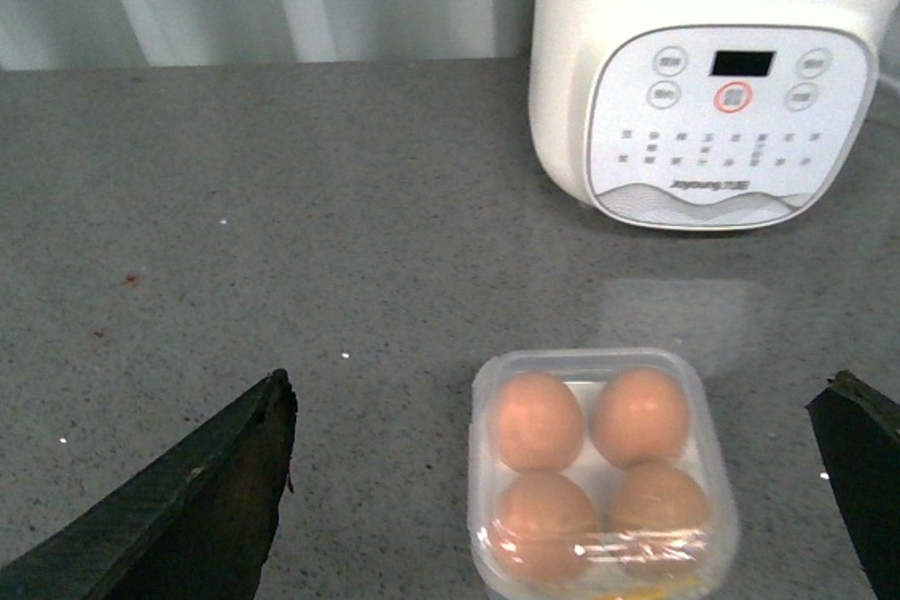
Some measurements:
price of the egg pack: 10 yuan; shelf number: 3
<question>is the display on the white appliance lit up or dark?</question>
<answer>dark</answer>
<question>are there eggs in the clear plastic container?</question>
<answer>yes, there are</answer>
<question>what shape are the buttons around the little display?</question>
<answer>round</answer>
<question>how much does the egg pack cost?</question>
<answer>the egg pack costs 10 yuan.</answer>
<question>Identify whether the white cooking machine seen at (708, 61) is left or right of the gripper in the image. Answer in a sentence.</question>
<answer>That's right.</answer>
